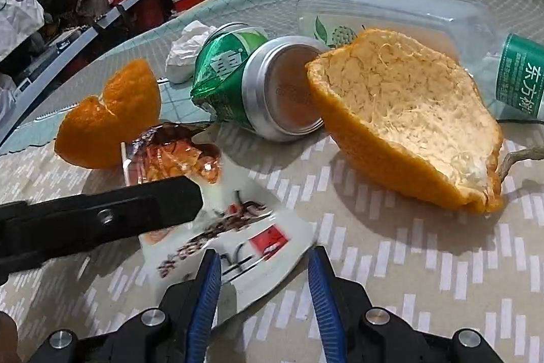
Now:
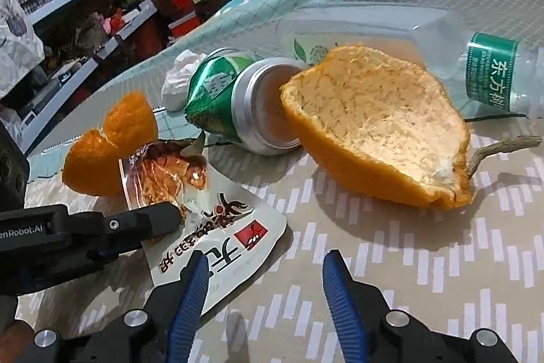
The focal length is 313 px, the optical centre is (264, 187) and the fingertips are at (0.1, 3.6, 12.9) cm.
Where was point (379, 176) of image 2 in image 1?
[412, 170]
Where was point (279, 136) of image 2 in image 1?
[293, 121]
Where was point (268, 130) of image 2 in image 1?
[281, 114]
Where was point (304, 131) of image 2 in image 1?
[332, 112]
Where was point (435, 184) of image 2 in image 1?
[468, 185]
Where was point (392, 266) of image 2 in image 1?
[415, 267]
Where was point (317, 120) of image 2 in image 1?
[347, 104]
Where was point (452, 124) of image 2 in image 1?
[483, 123]
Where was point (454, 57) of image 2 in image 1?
[480, 56]
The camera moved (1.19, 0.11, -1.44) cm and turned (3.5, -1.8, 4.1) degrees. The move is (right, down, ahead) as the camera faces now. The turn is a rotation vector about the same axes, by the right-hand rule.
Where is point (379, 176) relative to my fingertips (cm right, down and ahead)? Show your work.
In image 1: (412, 170)
Lens distortion: too large to triangulate
Depth: about 11.8 cm
Right of the camera: about 4.5 cm
Down from the camera: about -0.4 cm
From the fingertips = (right, down, depth) - fingertips = (4.5, -0.4, 11.8) - (0.1, 3.6, 12.9) = (4.4, -4.0, -1.1) cm
Would the fingertips close on that exact spot? no
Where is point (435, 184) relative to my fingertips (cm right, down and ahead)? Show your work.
In image 1: (468, 185)
Lens distortion: too large to triangulate
Depth: about 11.1 cm
Right of the camera: about 6.8 cm
Down from the camera: about -0.1 cm
From the fingertips = (right, down, depth) - fingertips = (6.8, -0.1, 11.1) - (0.1, 3.6, 12.9) = (6.7, -3.7, -1.8) cm
Would the fingertips close on that exact spot? no
